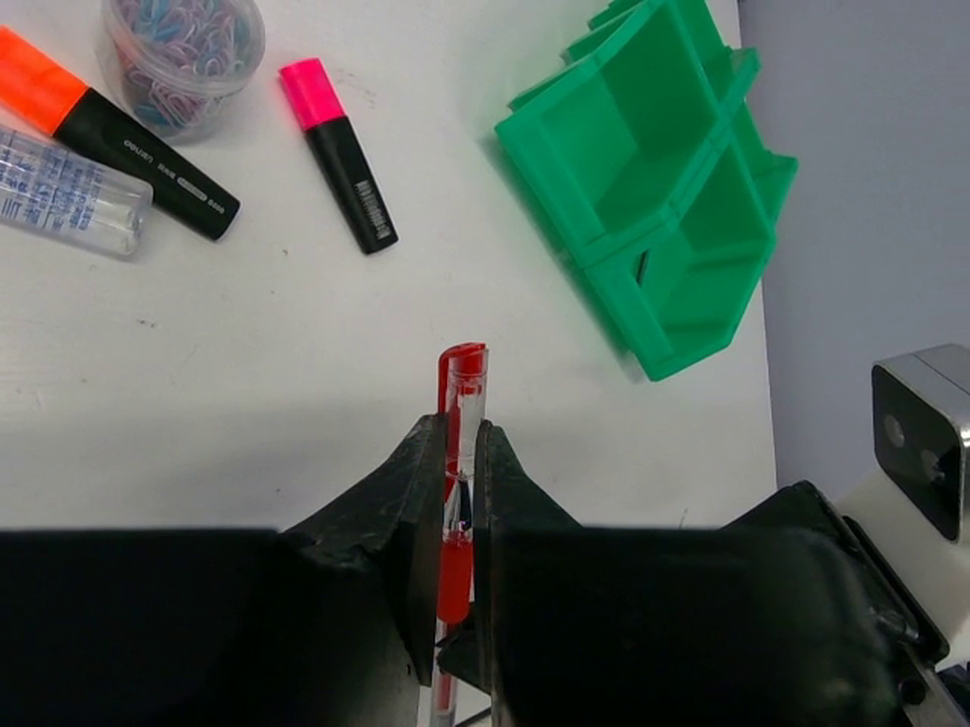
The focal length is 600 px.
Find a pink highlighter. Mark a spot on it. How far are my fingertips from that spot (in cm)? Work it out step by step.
Where the fingertips would meet: pixel (460, 435), depth ~ 14.9 cm
Pink highlighter: pixel (311, 94), depth ~ 30.7 cm
Forward = object depth - fingertip depth = 30.7 - 14.9 = 15.8 cm
Right of the fingertips ~ -8.4 cm
Down from the fingertips ~ -15.9 cm
Distance = sqrt(forward**2 + right**2 + down**2) = sqrt(15.8**2 + (-8.4)**2 + (-15.9)**2) = 23.9 cm
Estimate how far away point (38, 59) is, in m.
0.23
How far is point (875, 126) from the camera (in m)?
0.66
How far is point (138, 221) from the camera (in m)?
0.24
